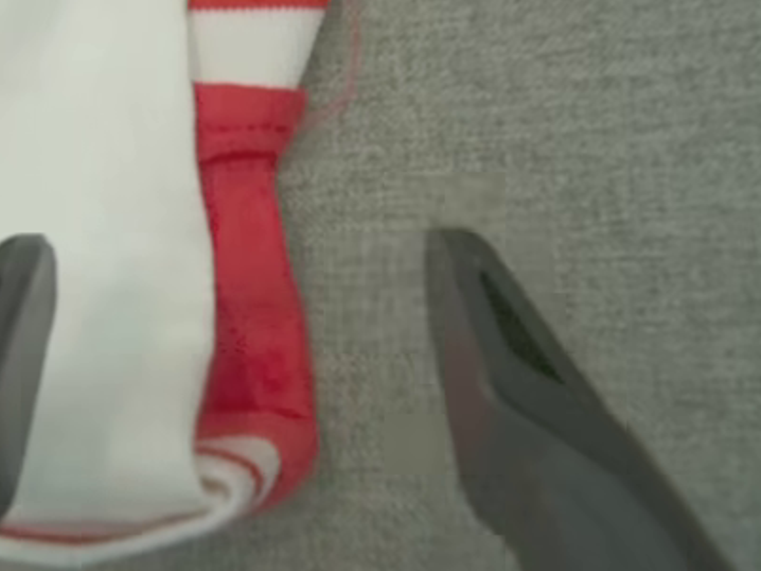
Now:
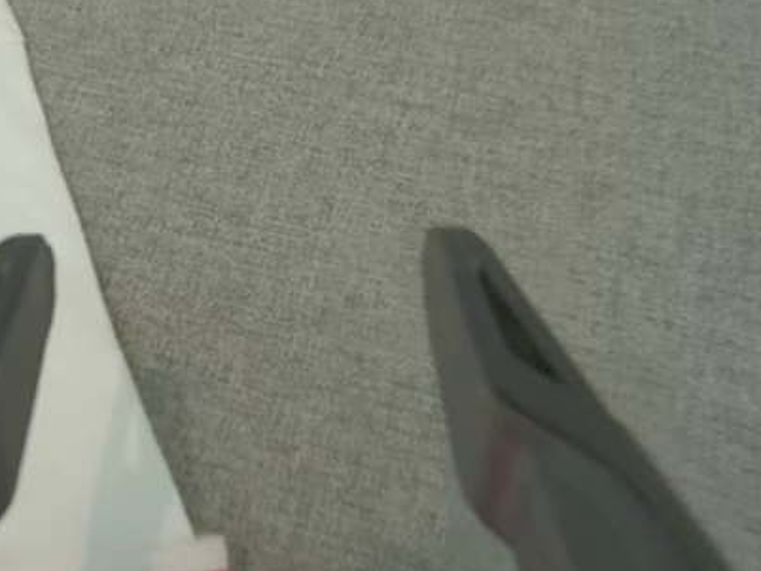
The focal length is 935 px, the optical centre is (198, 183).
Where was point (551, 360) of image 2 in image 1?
on the gripper
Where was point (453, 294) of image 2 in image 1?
on the gripper
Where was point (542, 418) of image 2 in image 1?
on the gripper
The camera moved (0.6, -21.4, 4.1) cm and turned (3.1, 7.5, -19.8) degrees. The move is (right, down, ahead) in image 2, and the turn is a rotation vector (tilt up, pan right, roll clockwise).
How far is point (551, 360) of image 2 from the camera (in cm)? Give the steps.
Match in image 1: it moves with the camera, so can't triangulate
Depth by eye ~ 8.6 cm
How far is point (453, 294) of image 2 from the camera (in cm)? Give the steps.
Match in image 1: it moves with the camera, so can't triangulate
Depth by eye ~ 9.5 cm
